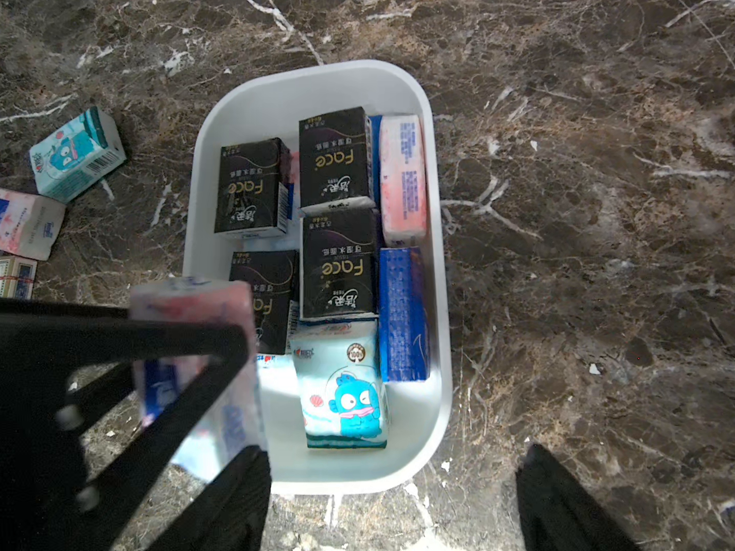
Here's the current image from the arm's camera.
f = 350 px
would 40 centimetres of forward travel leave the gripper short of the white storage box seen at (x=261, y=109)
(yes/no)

No.

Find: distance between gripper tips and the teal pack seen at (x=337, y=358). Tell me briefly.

I estimate 11.3 centimetres.

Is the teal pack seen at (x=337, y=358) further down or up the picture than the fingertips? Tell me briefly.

In the picture, the teal pack seen at (x=337, y=358) appears further up.

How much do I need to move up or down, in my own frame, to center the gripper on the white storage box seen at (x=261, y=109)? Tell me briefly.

Move 6.7 centimetres up.

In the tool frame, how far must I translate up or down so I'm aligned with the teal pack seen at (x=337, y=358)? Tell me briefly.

Move 5.1 centimetres down.

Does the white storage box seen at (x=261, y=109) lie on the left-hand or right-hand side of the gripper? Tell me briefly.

Left, judging by the image.

